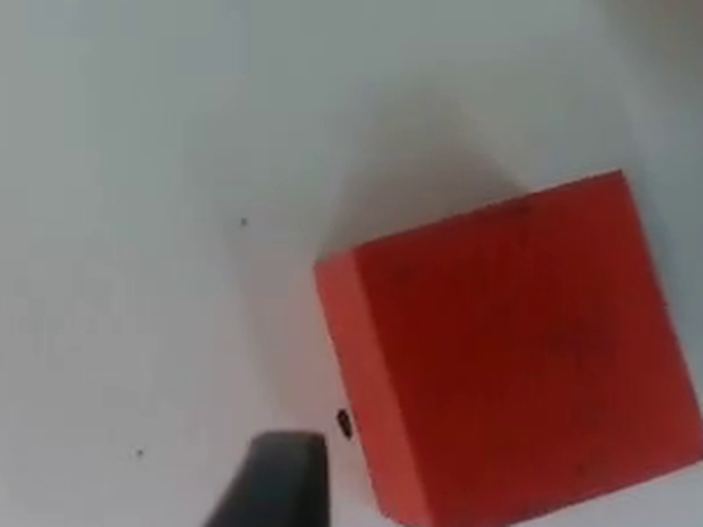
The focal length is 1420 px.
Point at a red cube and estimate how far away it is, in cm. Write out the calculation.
Pixel: (513, 367)
Endpoints: (464, 217), (555, 508)
Apparent span = sqrt((555 - 464)^2 + (508 - 217)^2) = 305 px
Physical span ≈ 4.8 cm
Distance from the camera = focal length * physical span / apparent span = 1420 * 4.8 / 305 = 22.3 cm
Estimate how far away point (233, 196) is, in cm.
27.5
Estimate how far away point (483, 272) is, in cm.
23.1
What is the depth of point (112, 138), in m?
0.272
